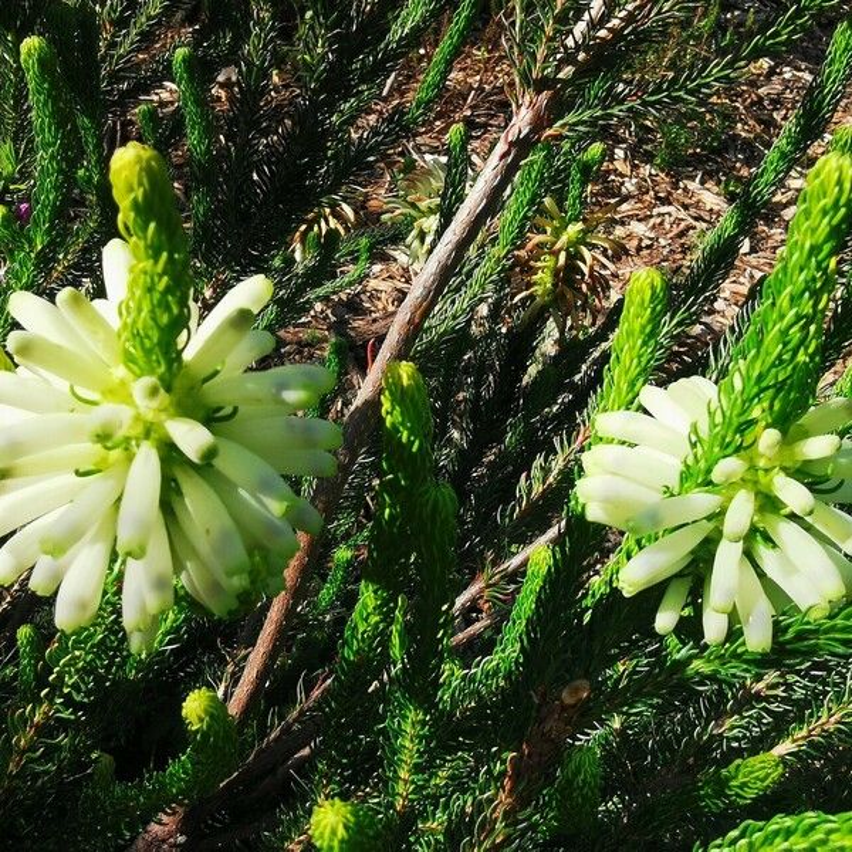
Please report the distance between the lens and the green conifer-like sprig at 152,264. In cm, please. Depth: 22.4 cm.
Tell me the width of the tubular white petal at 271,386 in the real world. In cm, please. Roughly 0.6 cm.
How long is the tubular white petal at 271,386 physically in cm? It's about 2.5 cm long.
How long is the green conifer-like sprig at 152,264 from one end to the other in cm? Around 4.1 cm long.
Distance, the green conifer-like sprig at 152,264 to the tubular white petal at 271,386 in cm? approx 3.8 cm
